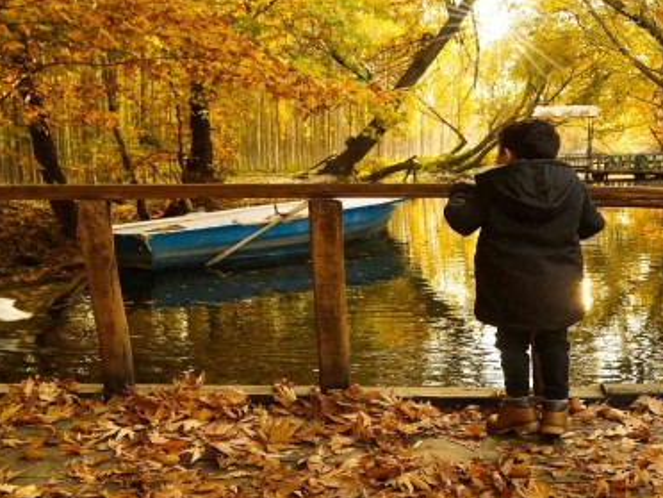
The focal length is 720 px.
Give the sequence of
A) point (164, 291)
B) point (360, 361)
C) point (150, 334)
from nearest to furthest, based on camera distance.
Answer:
1. point (360, 361)
2. point (150, 334)
3. point (164, 291)

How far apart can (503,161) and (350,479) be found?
171 cm

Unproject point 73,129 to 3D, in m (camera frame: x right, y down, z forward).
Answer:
(-5.42, -2.55, 16.13)

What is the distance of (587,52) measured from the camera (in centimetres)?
2469

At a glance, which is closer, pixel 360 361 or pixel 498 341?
pixel 498 341

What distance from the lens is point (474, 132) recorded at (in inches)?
1632

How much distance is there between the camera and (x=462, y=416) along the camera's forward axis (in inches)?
158

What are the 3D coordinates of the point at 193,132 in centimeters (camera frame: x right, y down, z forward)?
(-310, -264, 1690)

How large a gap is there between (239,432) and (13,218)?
13.4m

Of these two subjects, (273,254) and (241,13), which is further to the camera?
(273,254)

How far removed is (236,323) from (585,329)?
4.86m

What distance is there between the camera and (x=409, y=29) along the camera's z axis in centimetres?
1656

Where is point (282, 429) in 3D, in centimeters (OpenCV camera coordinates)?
(-25, 94, 383)

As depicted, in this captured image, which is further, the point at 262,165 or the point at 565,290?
the point at 262,165

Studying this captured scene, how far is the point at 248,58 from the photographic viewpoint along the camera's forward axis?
30.3ft

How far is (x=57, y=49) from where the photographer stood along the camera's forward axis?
9.31m

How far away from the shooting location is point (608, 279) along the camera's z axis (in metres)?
12.5

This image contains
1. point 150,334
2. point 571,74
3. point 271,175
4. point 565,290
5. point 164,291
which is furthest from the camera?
point 571,74

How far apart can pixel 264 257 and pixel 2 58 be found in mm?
6397

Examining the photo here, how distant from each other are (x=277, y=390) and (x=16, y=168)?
13.1 m

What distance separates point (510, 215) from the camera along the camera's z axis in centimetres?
349

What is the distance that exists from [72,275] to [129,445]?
33.1 feet

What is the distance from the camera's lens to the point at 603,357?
8187mm
